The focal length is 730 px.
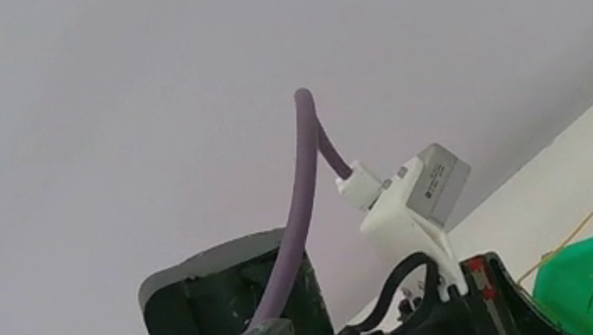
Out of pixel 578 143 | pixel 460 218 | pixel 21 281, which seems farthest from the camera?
pixel 21 281

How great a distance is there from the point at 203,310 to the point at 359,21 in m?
0.465

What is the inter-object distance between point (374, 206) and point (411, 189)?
0.027 meters

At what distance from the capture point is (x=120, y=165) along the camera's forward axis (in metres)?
0.838

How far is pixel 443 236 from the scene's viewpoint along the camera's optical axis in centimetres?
34.1

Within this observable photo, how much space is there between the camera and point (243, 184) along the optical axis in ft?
2.700

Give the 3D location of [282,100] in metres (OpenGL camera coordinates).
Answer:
(-0.010, 0.066, -0.763)

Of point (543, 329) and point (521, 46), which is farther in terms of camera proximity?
point (521, 46)

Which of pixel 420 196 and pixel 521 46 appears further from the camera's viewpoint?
pixel 521 46

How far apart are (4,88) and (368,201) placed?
0.551 metres

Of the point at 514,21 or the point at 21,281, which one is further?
the point at 21,281

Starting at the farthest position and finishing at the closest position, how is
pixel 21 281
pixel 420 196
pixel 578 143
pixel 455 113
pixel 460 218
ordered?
pixel 21 281 > pixel 460 218 > pixel 455 113 > pixel 578 143 > pixel 420 196

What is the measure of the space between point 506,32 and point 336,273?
34.6 centimetres

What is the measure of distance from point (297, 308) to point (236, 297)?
0.024m

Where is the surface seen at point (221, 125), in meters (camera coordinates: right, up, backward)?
(-0.072, 0.041, -0.791)

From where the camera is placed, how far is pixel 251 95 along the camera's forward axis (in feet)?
2.515

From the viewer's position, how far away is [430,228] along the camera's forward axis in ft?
1.120

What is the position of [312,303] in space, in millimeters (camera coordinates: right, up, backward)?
(7, -56, -298)

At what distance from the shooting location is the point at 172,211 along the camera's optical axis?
0.858 meters

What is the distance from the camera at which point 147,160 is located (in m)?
0.829

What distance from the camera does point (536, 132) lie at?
0.722 m

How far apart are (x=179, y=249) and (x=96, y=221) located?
0.094 meters

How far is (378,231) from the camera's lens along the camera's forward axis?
361 mm
